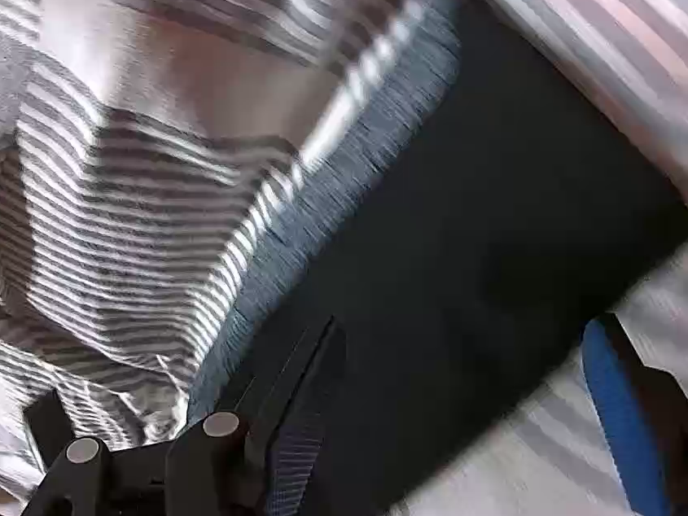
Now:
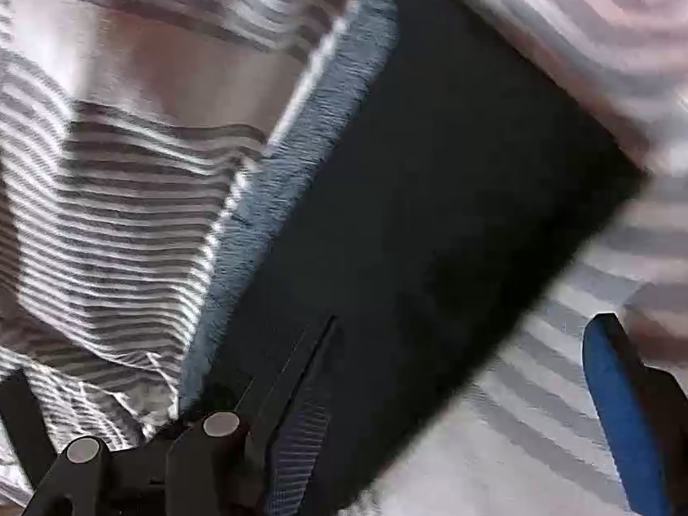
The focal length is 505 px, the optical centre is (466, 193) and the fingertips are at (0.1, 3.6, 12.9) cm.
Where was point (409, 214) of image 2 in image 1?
[460, 245]
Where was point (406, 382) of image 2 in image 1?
[454, 407]
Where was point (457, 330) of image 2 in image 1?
[506, 359]
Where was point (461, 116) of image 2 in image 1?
[520, 154]
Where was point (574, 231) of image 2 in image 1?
[627, 271]
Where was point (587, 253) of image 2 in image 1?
[638, 293]
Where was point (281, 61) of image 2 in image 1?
[319, 76]
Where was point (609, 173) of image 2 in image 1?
[668, 224]
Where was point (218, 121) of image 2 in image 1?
[250, 132]
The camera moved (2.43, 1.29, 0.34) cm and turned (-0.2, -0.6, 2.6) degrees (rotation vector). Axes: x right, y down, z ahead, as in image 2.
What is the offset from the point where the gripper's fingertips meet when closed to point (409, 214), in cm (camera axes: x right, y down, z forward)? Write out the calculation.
In image 1: (460, 245)
Lens distortion: small
Corrected for the turn = (460, 245) rotated by (0.2, 0.6, -2.6) degrees = (468, 243)
Parallax in x = 468 − 409 = 59 px
Pixels from centre = 468 − 466 = 2 px
Depth = (focal length × move right − pixels from centre × move ahead) ÷ parallax = (505 × 2.43 − 2 × 0.34) ÷ 59 = (1227.15 − 0.68) ÷ 59 = 1226.47 ÷ 59 = 20.8 cm
Right of the camera = (x − centre x) × depth ÷ focal length = (409 − 466) × 20.8 ÷ 505 = -2.3 cm
Down from the camera = (y − centre y) × depth ÷ focal length = (214 − 193) × 20.8 ÷ 505 = 0.9 cm
From the fingertips = (right, down, depth) − fingertips = (-2.3, 0.9, 20.8) − (0.1, 3.6, 12.9) = (-2.4, -2.7, 7.9) cm
Between the fingers? no
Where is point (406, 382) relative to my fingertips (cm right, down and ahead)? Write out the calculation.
In image 1: (454, 407)
Lens distortion: noticeable, but triangulation still works here
Corrected for the turn = (454, 407) rotated by (0.2, 0.6, -2.6) degrees = (469, 405)
Parallax in x = 469 − 406 = 63 px
Pixels from centre = 469 − 466 = 3 px
Depth = (focal length × move right − pixels from centre × move ahead) ÷ parallax = (505 × 2.43 − 3 × 0.34) ÷ 63 = (1227.15 − 1.02) ÷ 63 = 1226.13 ÷ 63 = 19.5 cm
Right of the camera ≈ -2.4 cm
Down from the camera ≈ 7.7 cm
From the fingertips = (right, down, depth) − fingertips = (-2.4, 7.7, 19.5) − (0.1, 3.6, 12.9) = (-2.5, 4.1, 6.6) cm
Between the fingers? no
